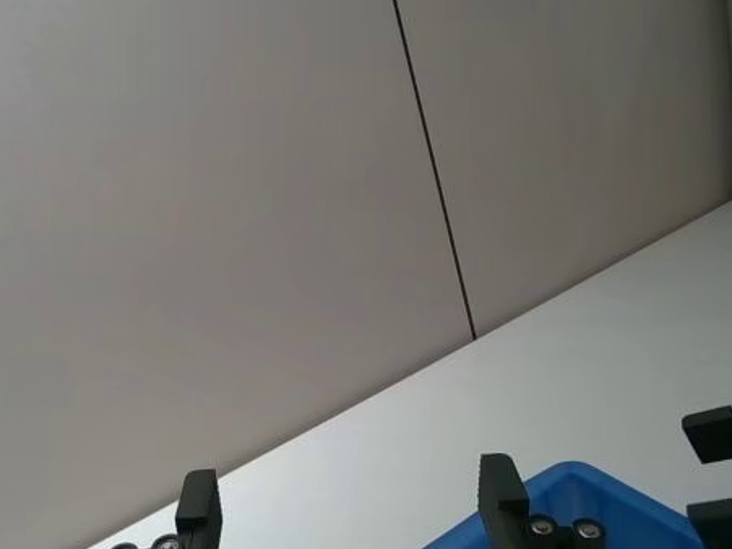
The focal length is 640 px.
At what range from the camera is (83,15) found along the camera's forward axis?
43.0 cm

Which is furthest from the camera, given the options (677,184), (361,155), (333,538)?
(677,184)

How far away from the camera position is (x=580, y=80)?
0.67 m

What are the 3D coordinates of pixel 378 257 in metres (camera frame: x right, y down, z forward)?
(0.011, -0.016, 0.587)

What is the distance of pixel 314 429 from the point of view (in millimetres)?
566

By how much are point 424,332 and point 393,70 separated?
246 millimetres

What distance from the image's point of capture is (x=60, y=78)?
1.409ft

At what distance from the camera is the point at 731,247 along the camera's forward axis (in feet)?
2.33

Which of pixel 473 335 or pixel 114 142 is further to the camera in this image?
pixel 473 335

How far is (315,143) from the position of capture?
53.5cm

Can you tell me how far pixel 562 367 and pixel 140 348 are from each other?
356 mm

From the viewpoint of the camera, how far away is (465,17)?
58.5 cm

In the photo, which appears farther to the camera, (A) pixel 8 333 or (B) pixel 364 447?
(B) pixel 364 447

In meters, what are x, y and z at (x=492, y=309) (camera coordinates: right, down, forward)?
(0.128, 0.036, 0.667)

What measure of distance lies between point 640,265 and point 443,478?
37.9 centimetres

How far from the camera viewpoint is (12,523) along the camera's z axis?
464mm

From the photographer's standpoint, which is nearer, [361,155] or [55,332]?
[55,332]

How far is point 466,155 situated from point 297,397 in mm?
275

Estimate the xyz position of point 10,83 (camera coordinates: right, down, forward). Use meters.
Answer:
(-0.242, -0.130, 0.414)

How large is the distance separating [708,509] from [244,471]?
0.40m

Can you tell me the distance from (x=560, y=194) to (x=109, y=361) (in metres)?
0.47

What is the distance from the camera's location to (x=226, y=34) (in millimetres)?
482

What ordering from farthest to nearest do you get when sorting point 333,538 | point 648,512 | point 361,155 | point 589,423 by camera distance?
point 361,155
point 589,423
point 333,538
point 648,512
